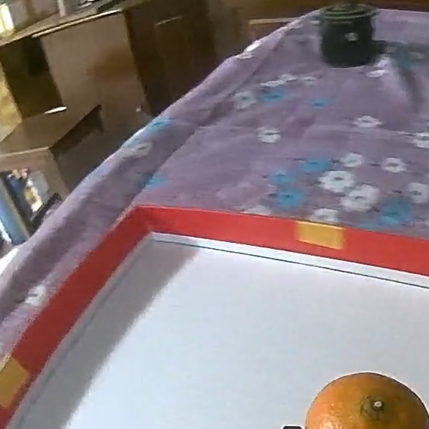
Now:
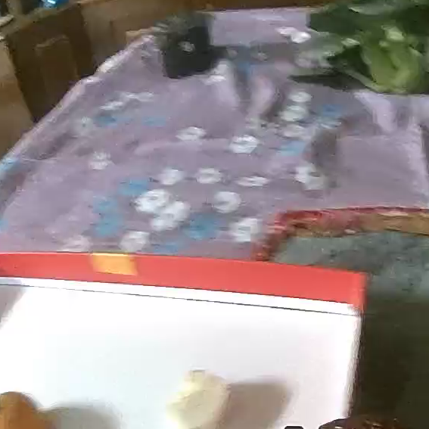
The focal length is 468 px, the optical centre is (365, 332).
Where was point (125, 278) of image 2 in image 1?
[327, 250]
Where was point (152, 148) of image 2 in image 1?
[326, 130]
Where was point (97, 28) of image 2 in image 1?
[219, 12]
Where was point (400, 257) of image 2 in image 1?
out of view
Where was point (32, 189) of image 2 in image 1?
[192, 153]
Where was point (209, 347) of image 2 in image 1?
[424, 332]
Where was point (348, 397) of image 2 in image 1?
out of view
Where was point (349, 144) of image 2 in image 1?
out of view
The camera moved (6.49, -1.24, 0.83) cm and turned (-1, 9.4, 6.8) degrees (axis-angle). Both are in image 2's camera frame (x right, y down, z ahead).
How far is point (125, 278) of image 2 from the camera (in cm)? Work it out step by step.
Match in image 1: (327, 250)
Lens distortion: too large to triangulate
Estimated depth ≈ 22.6 cm
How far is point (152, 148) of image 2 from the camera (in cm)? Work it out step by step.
Match in image 1: (326, 130)
Lens distortion: too large to triangulate
Estimated depth ≈ 33.2 cm
